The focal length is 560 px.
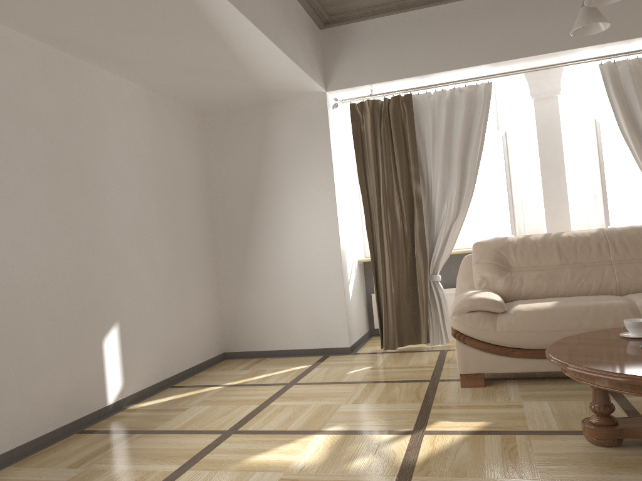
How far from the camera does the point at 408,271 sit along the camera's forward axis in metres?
4.85

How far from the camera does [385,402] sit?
326 cm

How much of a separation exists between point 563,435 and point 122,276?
9.37 ft

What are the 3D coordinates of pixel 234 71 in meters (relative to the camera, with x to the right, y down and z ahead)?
(-0.64, -1.25, 4.10)

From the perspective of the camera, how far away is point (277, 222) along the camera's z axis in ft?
16.4

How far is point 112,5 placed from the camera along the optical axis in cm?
291

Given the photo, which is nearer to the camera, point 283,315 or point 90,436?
point 90,436

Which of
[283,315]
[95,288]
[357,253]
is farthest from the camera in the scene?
[357,253]

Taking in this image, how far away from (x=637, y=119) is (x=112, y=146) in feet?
13.1

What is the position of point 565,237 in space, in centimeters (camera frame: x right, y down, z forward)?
(172, -2, 391)

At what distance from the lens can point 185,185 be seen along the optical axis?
15.6 feet

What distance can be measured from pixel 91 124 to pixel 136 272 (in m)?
1.06

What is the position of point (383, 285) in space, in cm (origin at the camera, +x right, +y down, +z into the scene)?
(54, 39, 482)

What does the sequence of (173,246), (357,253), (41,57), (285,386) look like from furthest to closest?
(357,253)
(173,246)
(285,386)
(41,57)

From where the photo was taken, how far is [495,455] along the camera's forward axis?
2325mm

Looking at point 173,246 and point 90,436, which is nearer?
point 90,436

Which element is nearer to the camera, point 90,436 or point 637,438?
point 637,438

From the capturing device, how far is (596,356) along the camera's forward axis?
2256 mm

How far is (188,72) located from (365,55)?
5.15 ft

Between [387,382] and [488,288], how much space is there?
966mm

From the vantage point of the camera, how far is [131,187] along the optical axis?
4010 millimetres

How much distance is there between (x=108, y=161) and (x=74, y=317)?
1.10 metres

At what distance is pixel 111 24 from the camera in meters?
3.14
